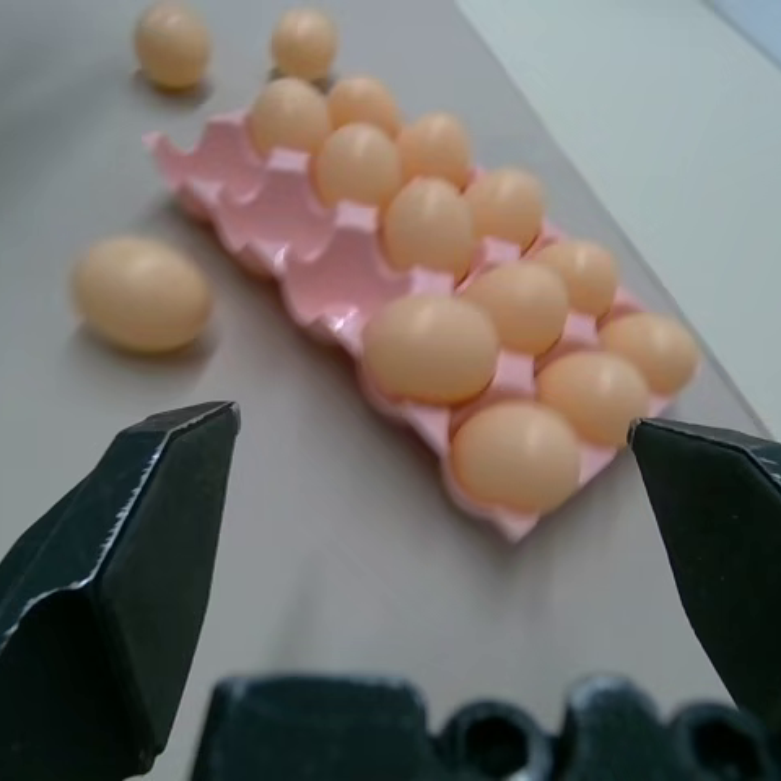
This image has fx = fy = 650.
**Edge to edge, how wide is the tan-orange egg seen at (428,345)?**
0.046 m.

